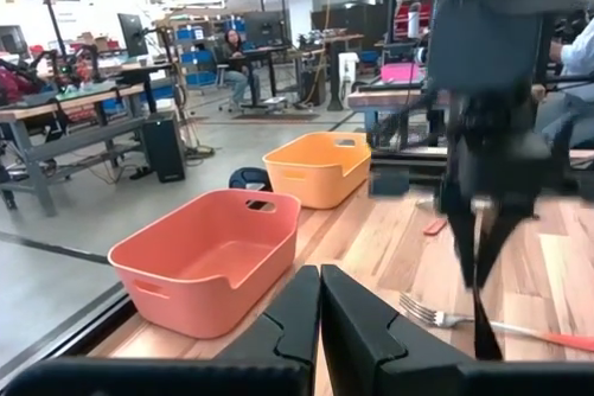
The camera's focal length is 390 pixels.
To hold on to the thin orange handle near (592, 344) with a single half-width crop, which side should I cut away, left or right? left
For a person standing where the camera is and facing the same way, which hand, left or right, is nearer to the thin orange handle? right
